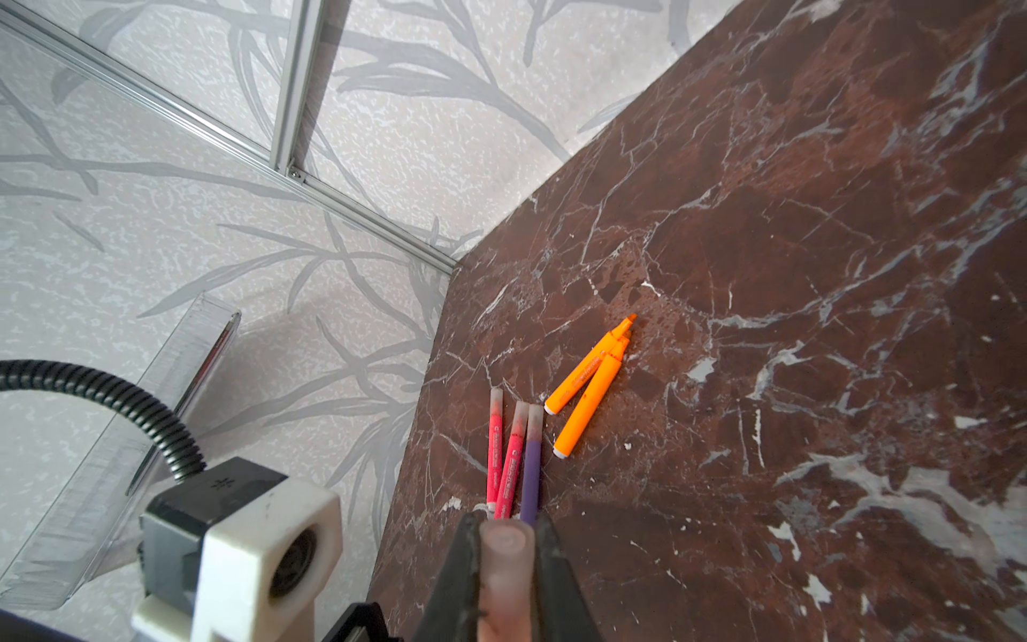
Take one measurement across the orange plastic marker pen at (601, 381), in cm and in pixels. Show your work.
True size ≈ 11.6 cm
Edges: (558, 456), (626, 338)
Size in the image = √((626 − 558)² + (456 − 338)²) = 136 px
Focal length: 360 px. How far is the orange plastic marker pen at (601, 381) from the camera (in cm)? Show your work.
Distance = focal length × true size / size in the image = 360 × 11.6 / 136 = 30.7 cm
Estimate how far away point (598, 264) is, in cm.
40.1
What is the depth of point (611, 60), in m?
0.474
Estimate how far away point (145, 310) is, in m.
0.558
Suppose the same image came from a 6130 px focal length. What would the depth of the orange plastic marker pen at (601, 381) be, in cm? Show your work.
Distance = focal length × true size / size in the image = 6130 × 11.6 / 136 = 522.9 cm
